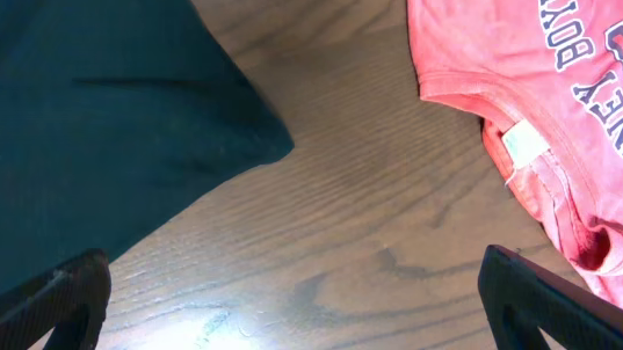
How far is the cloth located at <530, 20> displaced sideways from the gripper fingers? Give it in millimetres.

219 millimetres right.

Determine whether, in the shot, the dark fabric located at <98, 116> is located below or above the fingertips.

Above.

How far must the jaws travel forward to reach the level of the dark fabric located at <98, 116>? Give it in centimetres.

20.6 centimetres.

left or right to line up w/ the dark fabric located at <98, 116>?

Left.

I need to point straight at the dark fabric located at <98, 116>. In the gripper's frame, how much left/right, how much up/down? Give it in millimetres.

155 millimetres left; 36 millimetres down.

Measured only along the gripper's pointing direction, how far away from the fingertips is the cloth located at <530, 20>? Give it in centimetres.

28.8 centimetres.

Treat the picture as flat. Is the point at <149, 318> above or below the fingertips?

Below.

